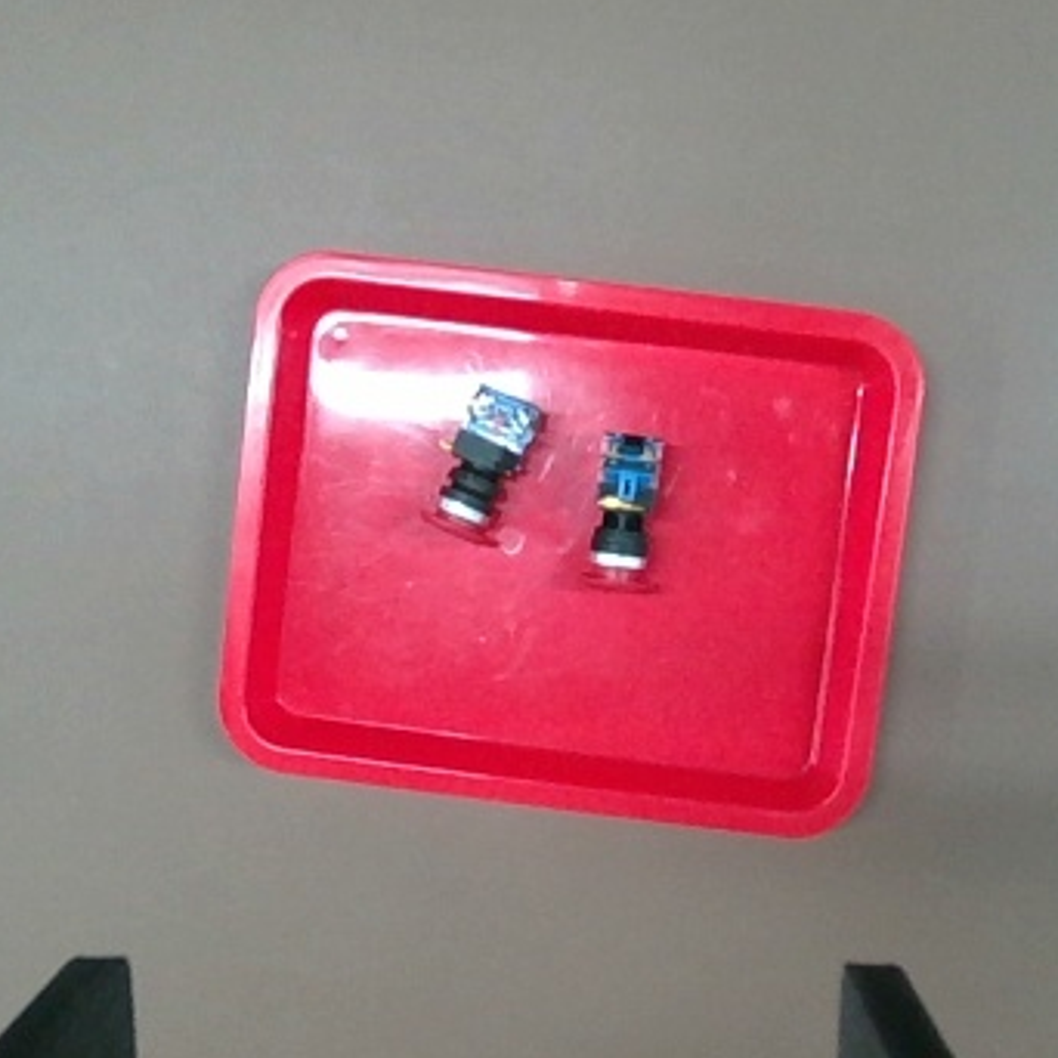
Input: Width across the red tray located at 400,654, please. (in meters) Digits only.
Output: 0.332
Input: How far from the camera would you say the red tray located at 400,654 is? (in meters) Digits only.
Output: 0.636
